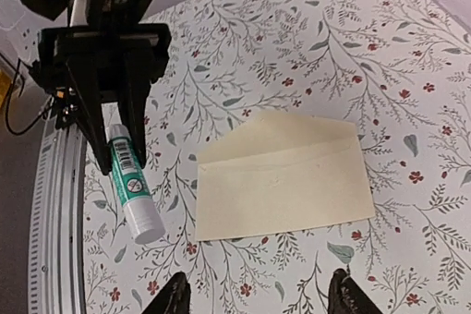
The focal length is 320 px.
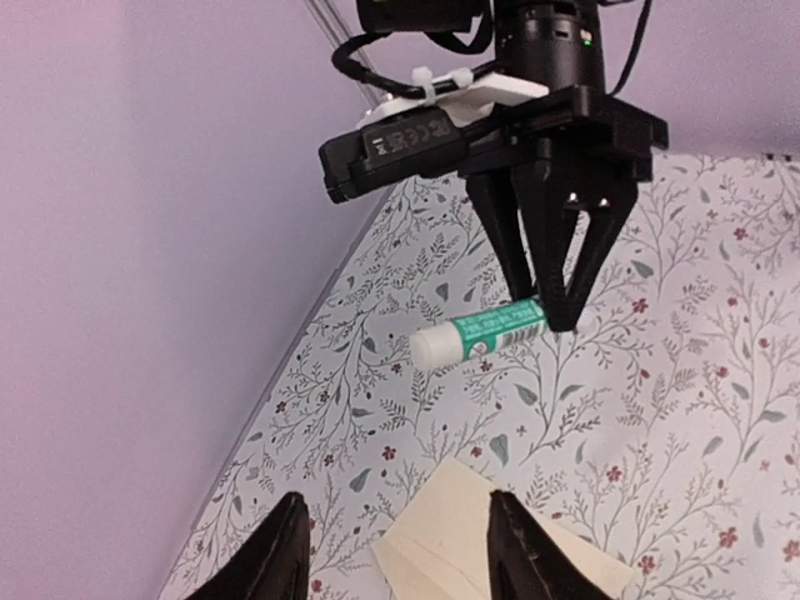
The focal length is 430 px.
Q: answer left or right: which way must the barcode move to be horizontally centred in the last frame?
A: left
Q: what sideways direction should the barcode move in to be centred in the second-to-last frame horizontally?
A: right
